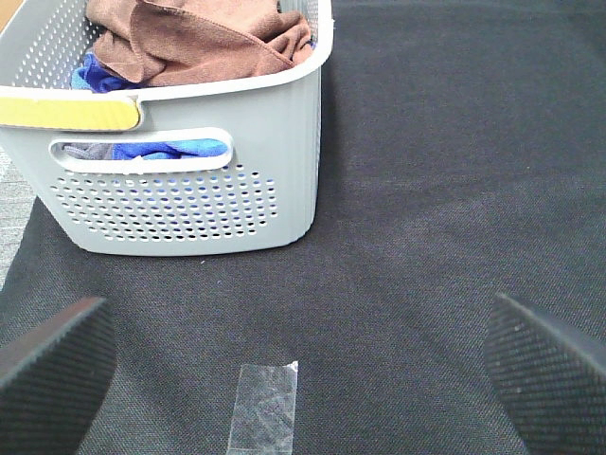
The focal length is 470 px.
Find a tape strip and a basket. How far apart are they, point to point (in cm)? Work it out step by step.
Tape strip: at (266, 409), depth ≈ 34.3 cm
Basket: at (190, 203), depth ≈ 36.4 cm
Gap across the image ≈ 16.2 cm
Depth gap = 36.4 - 34.3 = 2.1 cm
Distance = √(gap across the image² + depth gap²) = √(16.2² + 2.1²) = 16.3 cm
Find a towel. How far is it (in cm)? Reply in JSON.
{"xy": [190, 39], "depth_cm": 46.4}
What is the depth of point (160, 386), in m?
0.357
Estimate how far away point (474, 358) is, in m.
0.361
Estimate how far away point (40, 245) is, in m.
0.448
